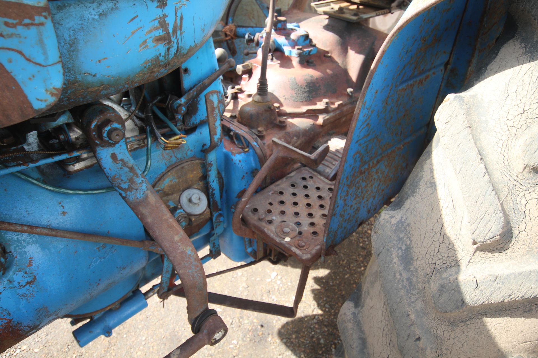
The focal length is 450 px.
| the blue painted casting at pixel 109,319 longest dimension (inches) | 7.1 |
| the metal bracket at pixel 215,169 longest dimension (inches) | 14.6 |
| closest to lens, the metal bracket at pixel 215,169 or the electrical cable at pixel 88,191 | electrical cable |
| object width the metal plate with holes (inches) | 8.0 |
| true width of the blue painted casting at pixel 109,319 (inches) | 1.7 |
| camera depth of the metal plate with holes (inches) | 41.9 |
